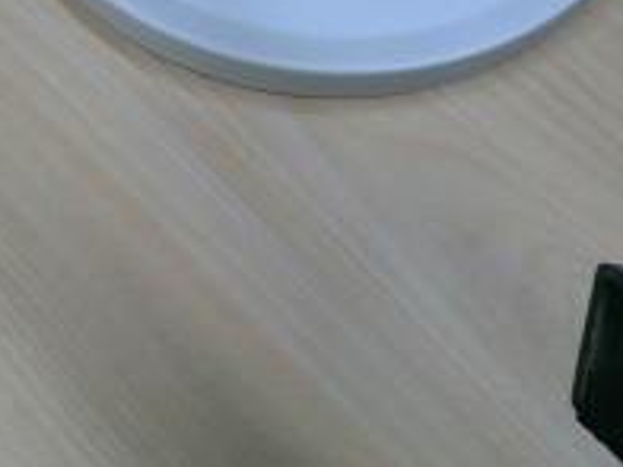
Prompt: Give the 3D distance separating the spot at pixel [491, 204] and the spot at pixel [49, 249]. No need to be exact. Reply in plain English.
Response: Roughly 5 inches.

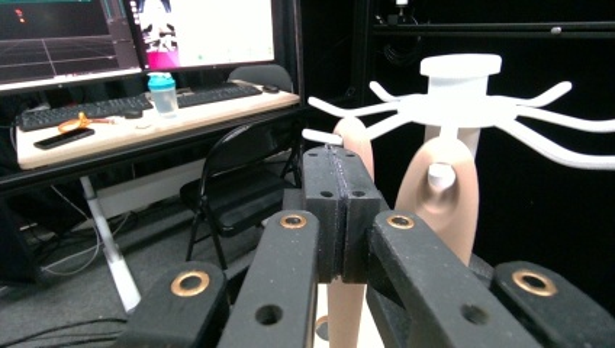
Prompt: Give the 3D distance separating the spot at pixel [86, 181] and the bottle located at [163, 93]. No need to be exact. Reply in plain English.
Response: Roughly 22 inches.

